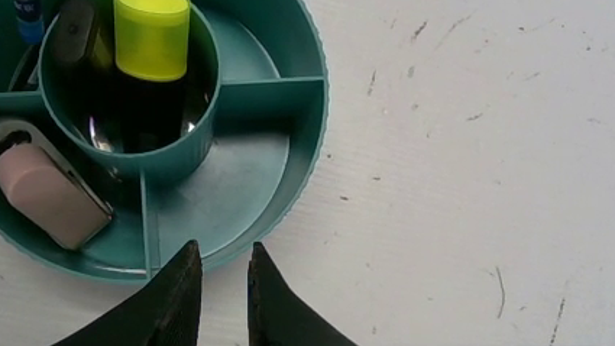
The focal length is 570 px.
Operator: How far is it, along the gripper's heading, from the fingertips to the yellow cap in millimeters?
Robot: 82 mm.
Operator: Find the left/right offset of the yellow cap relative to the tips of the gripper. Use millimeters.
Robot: Just about 26 mm to the left.
